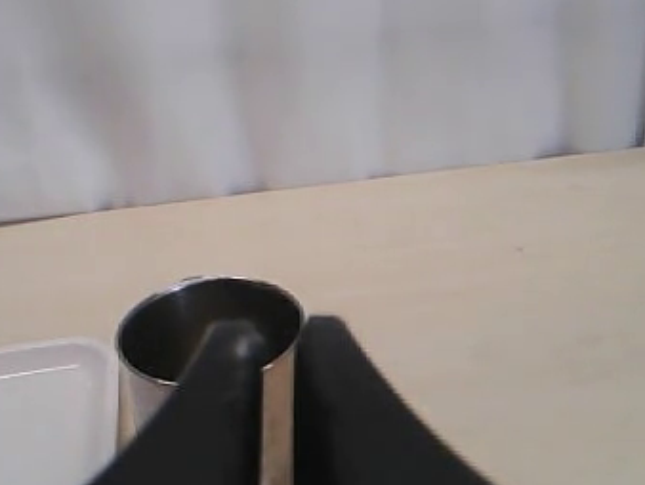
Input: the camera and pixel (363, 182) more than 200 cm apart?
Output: No.
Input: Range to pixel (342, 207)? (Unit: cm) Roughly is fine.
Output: Roughly 69 cm.
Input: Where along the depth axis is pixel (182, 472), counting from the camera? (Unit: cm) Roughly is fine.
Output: Roughly 8 cm.
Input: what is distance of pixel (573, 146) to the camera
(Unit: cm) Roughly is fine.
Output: Roughly 75 cm.
